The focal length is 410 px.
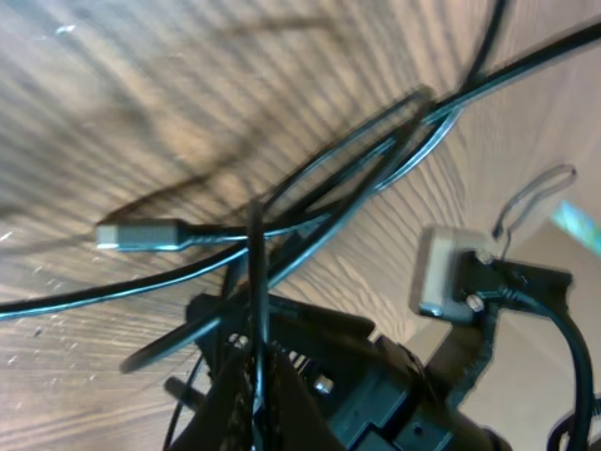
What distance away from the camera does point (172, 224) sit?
0.151 meters

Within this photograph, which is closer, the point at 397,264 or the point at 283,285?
the point at 283,285

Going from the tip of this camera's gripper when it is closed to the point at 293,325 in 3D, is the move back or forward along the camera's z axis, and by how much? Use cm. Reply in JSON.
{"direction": "forward", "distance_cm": 6.7}

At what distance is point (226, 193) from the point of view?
166 mm

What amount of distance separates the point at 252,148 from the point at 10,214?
0.084 m

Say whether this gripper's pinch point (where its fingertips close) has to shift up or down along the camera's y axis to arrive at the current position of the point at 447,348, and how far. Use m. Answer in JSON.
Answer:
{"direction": "down", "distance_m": 0.020}

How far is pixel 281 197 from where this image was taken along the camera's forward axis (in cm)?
19.3

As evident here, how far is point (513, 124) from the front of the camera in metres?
0.330

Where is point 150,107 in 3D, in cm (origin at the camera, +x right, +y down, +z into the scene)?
(-4.4, -3.5, 11.6)

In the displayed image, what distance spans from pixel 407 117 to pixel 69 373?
212mm

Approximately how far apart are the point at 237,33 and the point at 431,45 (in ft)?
0.340

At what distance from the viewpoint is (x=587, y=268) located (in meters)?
0.857

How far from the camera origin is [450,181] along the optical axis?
32.9cm

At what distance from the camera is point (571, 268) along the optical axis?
865 millimetres

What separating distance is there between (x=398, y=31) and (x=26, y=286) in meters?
0.168

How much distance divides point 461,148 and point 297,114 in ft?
0.584

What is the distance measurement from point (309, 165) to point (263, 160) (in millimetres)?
29

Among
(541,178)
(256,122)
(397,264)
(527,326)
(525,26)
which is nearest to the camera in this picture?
(256,122)

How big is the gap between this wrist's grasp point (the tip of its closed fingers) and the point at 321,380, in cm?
6.1

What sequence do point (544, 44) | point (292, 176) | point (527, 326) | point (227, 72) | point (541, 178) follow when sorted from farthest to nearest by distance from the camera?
point (527, 326)
point (541, 178)
point (544, 44)
point (292, 176)
point (227, 72)

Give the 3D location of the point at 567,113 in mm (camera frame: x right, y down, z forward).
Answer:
(251, -106, 405)

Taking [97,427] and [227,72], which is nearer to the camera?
[227,72]

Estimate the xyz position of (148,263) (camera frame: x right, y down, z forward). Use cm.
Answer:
(-6.4, 1.6, 16.6)

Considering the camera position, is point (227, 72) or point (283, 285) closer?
point (227, 72)

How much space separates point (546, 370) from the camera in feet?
2.675

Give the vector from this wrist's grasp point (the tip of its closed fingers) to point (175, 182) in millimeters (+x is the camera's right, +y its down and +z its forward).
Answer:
(-35, -49, 49)

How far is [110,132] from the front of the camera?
11.3 cm
